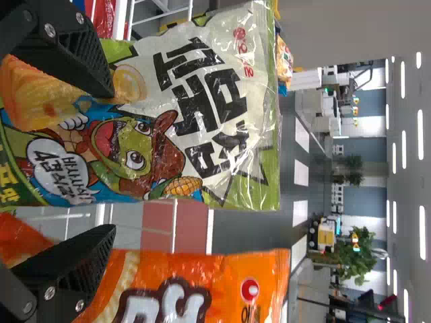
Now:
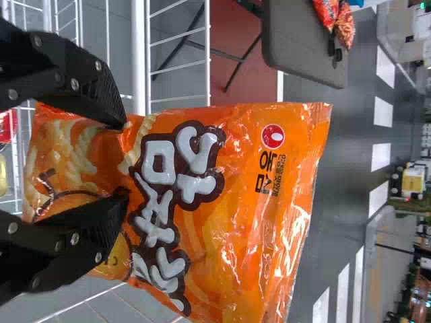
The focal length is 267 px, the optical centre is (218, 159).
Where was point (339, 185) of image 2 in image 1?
[265, 240]
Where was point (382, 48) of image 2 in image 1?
[299, 119]
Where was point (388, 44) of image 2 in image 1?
[304, 116]
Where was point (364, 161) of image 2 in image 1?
[287, 216]
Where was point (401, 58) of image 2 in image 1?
[313, 129]
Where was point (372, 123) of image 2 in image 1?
[292, 182]
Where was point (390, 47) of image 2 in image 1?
[305, 119]
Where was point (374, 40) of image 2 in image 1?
[293, 112]
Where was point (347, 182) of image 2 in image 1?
[272, 237]
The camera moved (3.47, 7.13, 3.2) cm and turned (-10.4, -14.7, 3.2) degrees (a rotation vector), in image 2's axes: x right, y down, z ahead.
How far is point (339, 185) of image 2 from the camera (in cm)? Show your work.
Same point in image 1: (265, 240)
Lens distortion: small
With the camera's turn undone = (265, 240) rotated by (10.4, 14.7, -3.2) degrees = (341, 189)
Shift in y = 189 - 185 = 4 px, too small to triangulate
Depth ≈ 371.7 cm
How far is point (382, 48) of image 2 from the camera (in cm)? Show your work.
Same point in image 1: (299, 119)
Lens distortion: small
With the camera's turn undone = (299, 119) rotated by (10.4, 14.7, -3.2) degrees = (385, 51)
Shift in x = 385 - 382 = 3 px, too small to triangulate
Depth ≈ 520.2 cm
